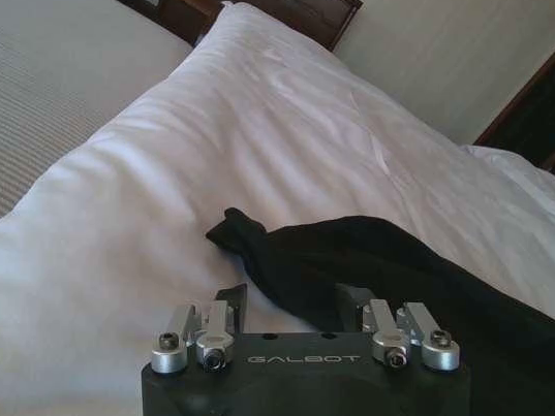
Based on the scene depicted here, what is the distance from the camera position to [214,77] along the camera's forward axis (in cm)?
50.4

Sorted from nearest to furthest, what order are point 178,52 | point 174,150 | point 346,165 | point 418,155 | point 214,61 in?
point 174,150, point 346,165, point 214,61, point 418,155, point 178,52

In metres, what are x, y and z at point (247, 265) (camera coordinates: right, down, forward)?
(-0.017, 0.033, 0.234)

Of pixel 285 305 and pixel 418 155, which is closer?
pixel 285 305

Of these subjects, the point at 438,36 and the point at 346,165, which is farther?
the point at 438,36

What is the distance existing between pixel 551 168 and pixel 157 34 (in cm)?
228.6

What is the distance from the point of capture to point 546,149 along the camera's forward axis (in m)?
3.303

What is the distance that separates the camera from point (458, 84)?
332.1cm

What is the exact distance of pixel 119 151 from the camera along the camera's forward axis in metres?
0.283

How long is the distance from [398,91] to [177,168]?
3378mm

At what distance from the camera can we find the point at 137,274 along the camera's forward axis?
188mm

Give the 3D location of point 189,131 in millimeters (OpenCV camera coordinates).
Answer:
(-74, -64, 341)

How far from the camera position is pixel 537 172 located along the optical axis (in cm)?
152.7

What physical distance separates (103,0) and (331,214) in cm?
112.3

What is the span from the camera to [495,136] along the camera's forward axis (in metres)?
3.410

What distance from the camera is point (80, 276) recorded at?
17.1cm

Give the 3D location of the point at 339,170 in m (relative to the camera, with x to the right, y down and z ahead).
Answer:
(0.070, -0.042, 0.460)

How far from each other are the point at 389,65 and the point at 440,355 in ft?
11.334

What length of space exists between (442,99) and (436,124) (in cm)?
21.4

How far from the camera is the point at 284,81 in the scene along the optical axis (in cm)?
71.9

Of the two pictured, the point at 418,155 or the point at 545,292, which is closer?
the point at 545,292

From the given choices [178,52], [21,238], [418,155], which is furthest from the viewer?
[178,52]

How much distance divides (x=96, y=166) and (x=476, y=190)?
0.775 metres
